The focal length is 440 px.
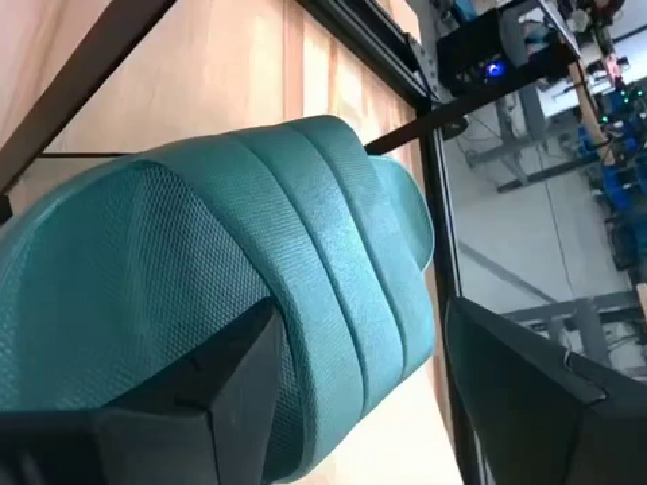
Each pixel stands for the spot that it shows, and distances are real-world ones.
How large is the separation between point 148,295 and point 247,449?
49 mm

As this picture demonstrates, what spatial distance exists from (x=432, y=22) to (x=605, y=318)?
7.800ft

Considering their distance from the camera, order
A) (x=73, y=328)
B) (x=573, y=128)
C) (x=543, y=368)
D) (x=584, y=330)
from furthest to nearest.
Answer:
(x=573, y=128) > (x=584, y=330) > (x=73, y=328) > (x=543, y=368)

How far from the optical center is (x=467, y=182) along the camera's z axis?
2.894 meters

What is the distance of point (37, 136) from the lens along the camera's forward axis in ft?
0.407

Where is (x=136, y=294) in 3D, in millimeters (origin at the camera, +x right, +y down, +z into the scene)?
(-45, 13, 107)

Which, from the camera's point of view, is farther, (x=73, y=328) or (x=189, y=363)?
(x=73, y=328)

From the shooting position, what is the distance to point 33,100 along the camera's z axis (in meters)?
0.186

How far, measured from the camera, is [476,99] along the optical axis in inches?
9.12

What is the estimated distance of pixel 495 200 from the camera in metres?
3.252

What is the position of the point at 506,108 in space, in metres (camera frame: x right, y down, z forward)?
(1.382, -1.014, 3.266)

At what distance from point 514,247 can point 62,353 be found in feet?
11.330

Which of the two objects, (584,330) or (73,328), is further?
(584,330)

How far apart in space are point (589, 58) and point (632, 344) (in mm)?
1996

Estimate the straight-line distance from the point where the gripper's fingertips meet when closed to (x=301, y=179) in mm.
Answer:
49

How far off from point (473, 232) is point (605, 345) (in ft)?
3.350

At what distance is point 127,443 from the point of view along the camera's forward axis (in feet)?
0.135

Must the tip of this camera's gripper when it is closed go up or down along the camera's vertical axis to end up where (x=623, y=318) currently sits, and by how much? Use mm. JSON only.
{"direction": "down", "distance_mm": 436}

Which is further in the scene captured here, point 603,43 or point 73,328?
point 603,43

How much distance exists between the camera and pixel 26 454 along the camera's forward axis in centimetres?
3.6

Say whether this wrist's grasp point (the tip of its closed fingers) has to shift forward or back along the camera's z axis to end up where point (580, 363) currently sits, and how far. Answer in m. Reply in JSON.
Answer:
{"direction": "back", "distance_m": 0.041}

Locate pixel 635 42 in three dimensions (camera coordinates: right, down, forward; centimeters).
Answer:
(244.8, -156.8, 333.8)

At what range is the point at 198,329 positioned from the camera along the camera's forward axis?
106 mm

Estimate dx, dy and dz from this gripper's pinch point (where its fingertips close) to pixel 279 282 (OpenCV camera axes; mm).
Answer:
(-24, -8, 2)

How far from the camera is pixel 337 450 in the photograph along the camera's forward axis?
20.5 centimetres

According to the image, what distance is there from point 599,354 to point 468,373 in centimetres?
300.8

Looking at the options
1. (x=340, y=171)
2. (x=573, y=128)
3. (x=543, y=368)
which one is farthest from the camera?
(x=573, y=128)
